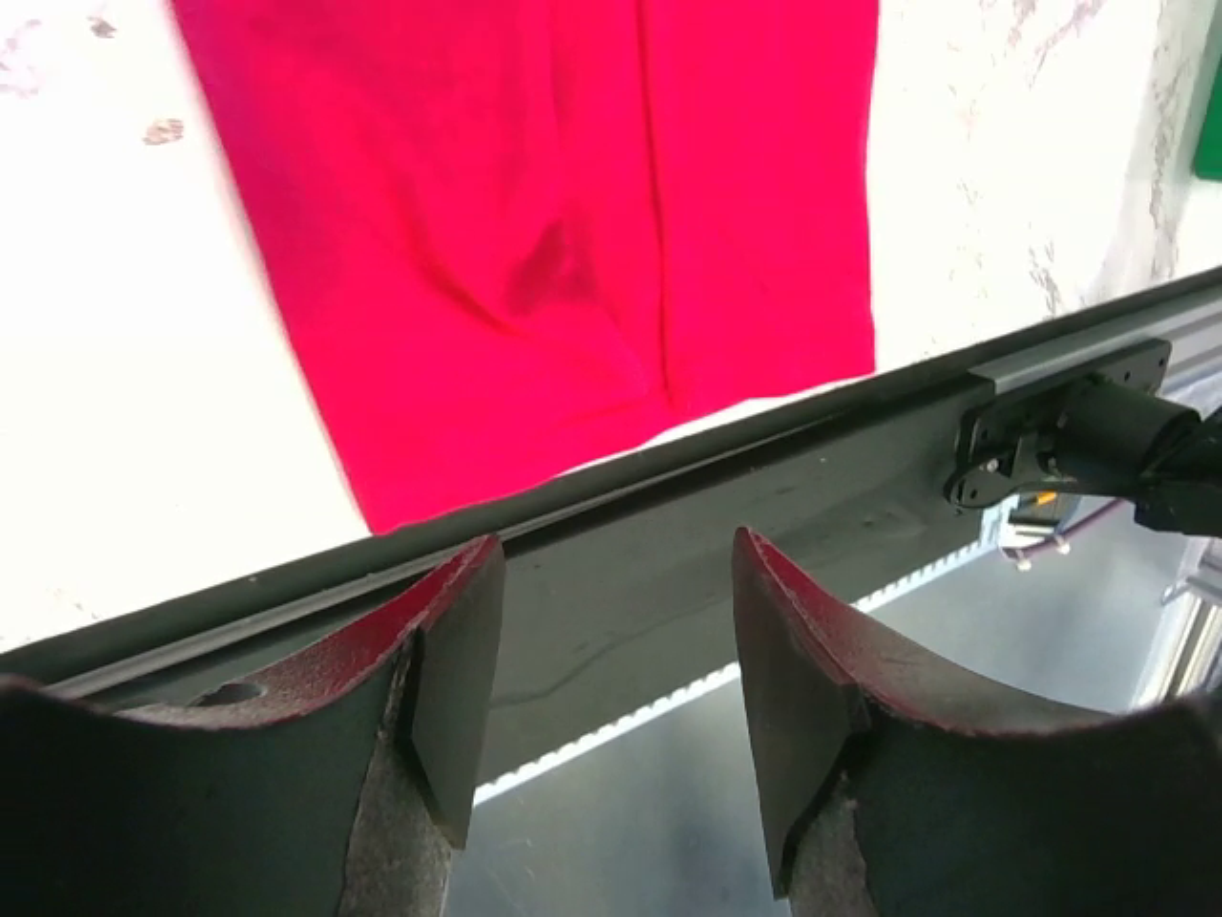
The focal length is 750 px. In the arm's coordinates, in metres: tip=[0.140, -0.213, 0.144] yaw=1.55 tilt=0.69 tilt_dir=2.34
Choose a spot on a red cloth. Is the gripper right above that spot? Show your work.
Red cloth: at (562, 228)
Where the gripper would land: (424, 385)
Gap right in the picture ≈ 0.051 m
Gap up in the picture ≈ 0.049 m
Picture right, in the arm's axes = (cos(yaw), sin(yaw)) = (cos(1.55), sin(1.55)) = (0.021, 1.000)
Picture up, in the arm's axes = (-sin(yaw), cos(yaw)) = (-1.000, 0.021)
Move = gap right × picture right + gap up × picture up = 0.051 × (0.021, 1.000) + 0.049 × (-1.000, 0.021) = (-0.048, 0.052) m
Goal = tip + move = (0.140, -0.213) + (-0.048, 0.052) = (0.092, -0.161) m
Distance to move = √((-0.048)² + 0.052²) = 0.071 m
Lined up (within 0.02 m)? 0.071 ≥ 0.02, so no
